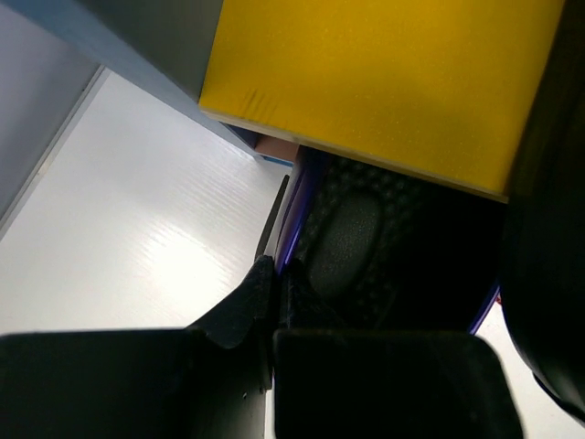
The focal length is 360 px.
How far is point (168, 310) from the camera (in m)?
0.349
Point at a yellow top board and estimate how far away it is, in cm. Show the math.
Position in the image: (384, 82)
Opposite edges: (221, 13), (532, 100)
Apparent span = √((532 - 221)² + (100 - 13)²) = 323 px
Actual span ≈ 5.7 cm
Depth = focal length · actual span / apparent span = 360 · 5.7 / 323 = 6.4 cm
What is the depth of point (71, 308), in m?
0.345
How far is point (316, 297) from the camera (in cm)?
9.8
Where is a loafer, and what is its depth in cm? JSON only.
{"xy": [366, 247], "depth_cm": 17.3}
